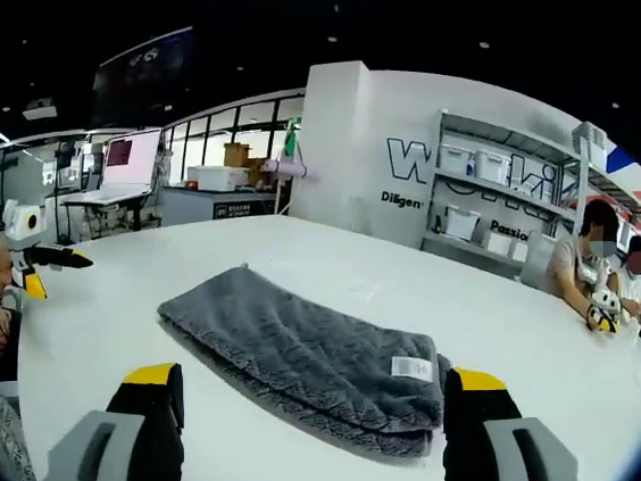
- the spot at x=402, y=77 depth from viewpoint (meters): 2.31
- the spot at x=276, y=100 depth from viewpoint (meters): 3.70
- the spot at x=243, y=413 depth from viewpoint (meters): 0.18
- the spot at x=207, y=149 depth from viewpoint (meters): 4.87
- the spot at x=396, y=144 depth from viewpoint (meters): 2.53
